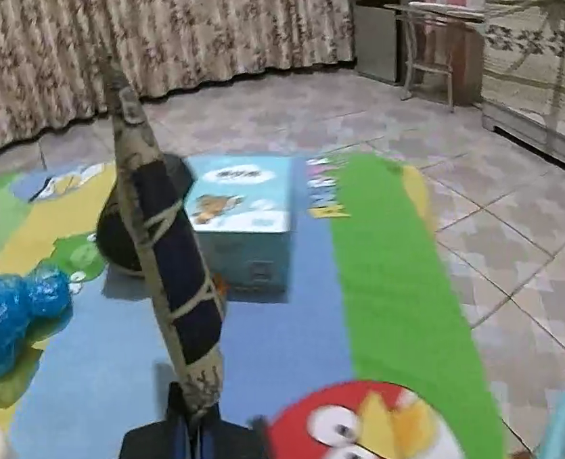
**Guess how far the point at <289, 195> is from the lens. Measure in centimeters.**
28.3cm

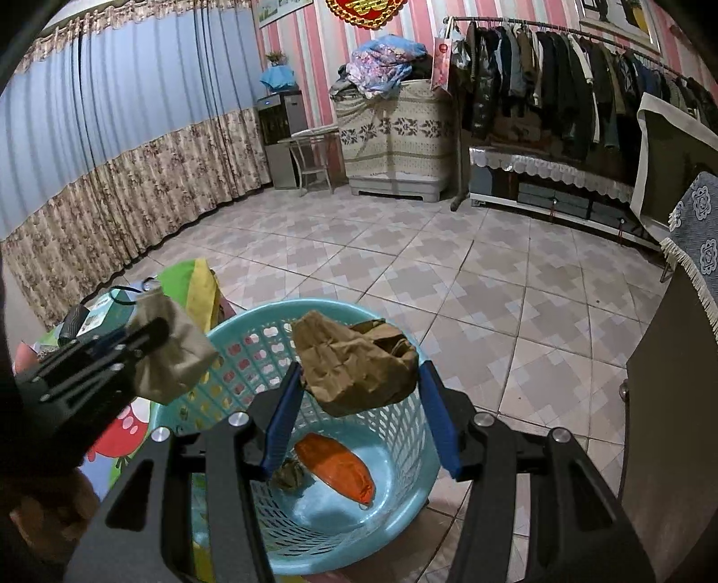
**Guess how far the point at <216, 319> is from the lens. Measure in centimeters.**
42.3cm

